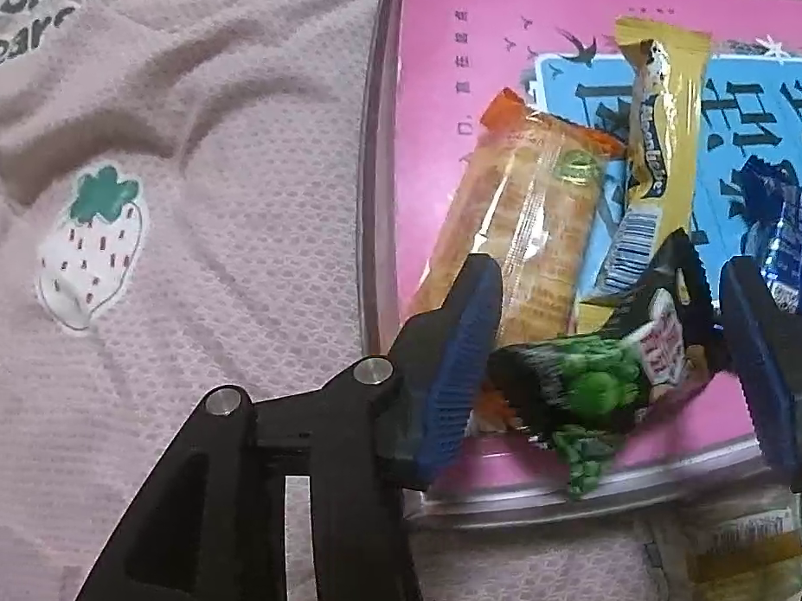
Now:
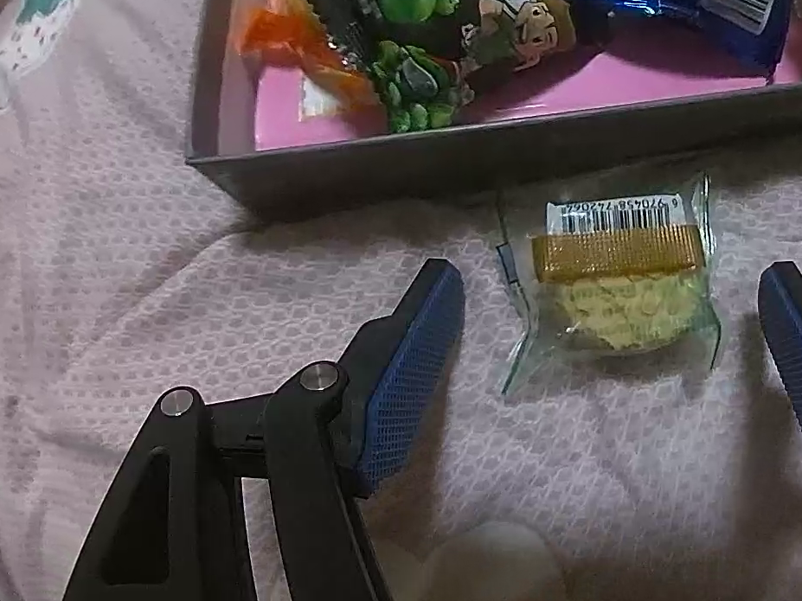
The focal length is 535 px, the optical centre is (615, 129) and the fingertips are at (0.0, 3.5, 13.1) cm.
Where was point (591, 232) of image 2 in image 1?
[730, 546]
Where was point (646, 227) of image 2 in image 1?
[767, 537]
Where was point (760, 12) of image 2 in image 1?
out of view
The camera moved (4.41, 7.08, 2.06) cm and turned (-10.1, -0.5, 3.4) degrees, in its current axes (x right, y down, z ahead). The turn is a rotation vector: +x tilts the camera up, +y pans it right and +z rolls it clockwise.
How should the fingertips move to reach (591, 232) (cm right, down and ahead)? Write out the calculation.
Same point in image 1: (730, 546)
Lens distortion: too large to triangulate
Depth: about 11.1 cm
Right of the camera = (x - centre x) * depth / focal length = (591 - 615) * 11.1 / 535 = -0.5 cm
Down from the camera = (y - centre y) * depth / focal length = (232 - 129) * 11.1 / 535 = 2.1 cm
Offset = (right, down, depth) - fingertips = (-0.5, 2.1, 11.1) - (0.0, 3.5, 13.1) = (-0.5, -1.4, -2.0) cm
Between the fingers? maybe
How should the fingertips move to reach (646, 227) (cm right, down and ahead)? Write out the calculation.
Same point in image 1: (767, 537)
Lens distortion: too large to triangulate
Depth: about 11.3 cm
Right of the camera = (x - centre x) * depth / focal length = (646 - 615) * 11.3 / 535 = 0.7 cm
Down from the camera = (y - centre y) * depth / focal length = (227 - 129) * 11.3 / 535 = 2.1 cm
Offset = (right, down, depth) - fingertips = (0.7, 2.1, 11.3) - (0.0, 3.5, 13.1) = (0.7, -1.4, -1.8) cm
Between the fingers? no
